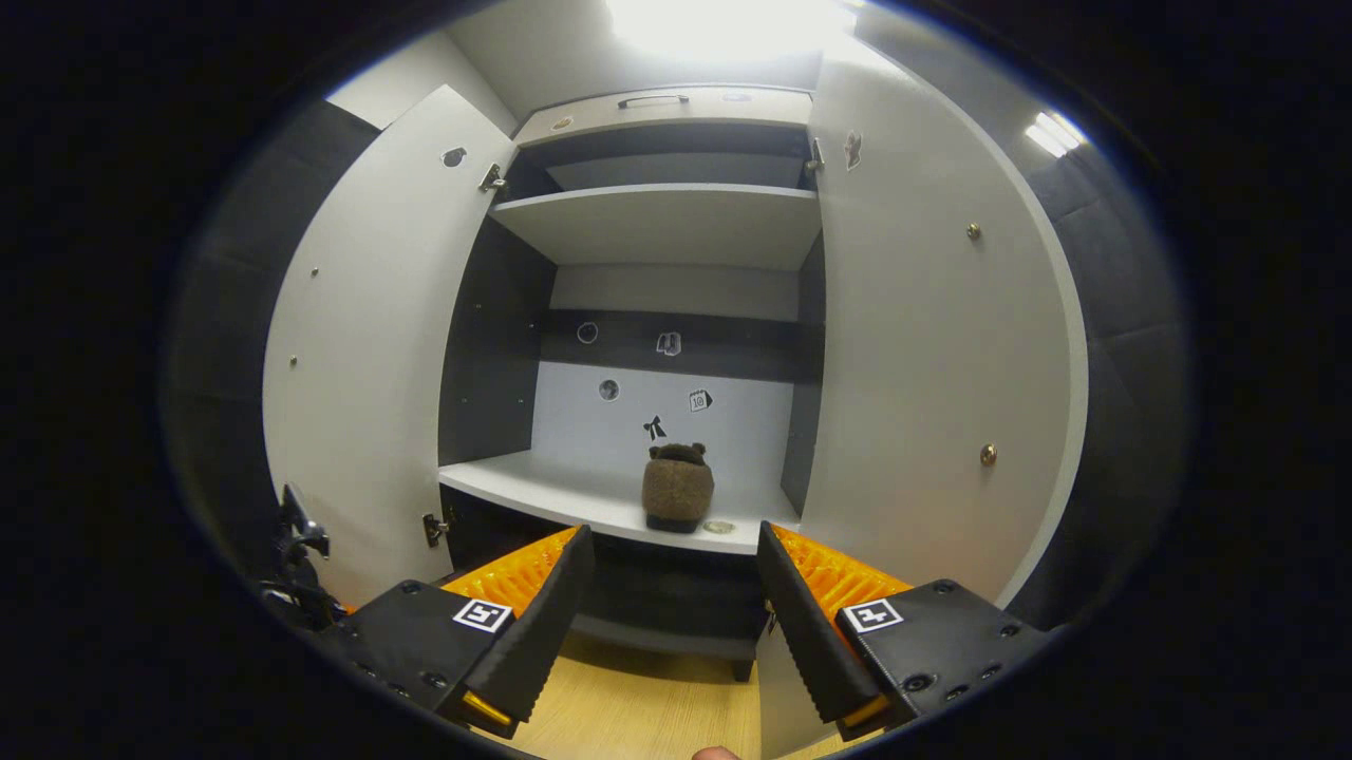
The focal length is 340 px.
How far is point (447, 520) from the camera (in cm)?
36.7
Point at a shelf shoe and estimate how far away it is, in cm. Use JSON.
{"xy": [677, 489], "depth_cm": 33.1}
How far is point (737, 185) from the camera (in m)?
0.35
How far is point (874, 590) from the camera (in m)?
0.08
